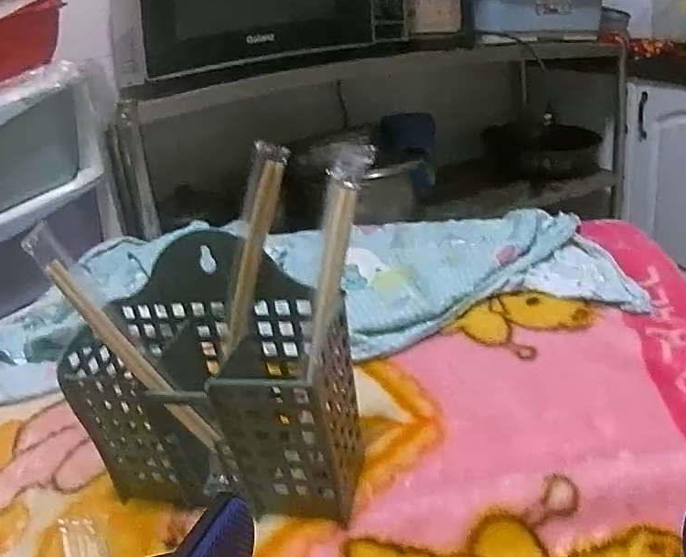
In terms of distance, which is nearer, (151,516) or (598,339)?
(151,516)

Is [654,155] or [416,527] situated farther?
[654,155]

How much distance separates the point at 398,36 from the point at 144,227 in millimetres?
547

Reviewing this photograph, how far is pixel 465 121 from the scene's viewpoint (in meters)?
1.513

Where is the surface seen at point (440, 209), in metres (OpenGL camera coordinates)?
(0.207, 0.150, -1.201)

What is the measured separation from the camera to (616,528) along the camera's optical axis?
0.270 metres

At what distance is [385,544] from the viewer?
29.6 centimetres

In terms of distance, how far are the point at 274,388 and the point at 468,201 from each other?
1.023 meters

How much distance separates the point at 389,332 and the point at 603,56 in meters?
1.160

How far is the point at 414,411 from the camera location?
1.307ft

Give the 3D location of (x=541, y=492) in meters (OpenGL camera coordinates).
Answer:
(0.113, -0.124, -0.295)

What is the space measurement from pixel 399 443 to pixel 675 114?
1.229m

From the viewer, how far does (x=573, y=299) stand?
505 millimetres

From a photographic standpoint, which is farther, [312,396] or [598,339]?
[598,339]

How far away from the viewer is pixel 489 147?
1.466 m

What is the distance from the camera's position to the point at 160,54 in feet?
2.533

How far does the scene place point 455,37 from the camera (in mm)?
1006
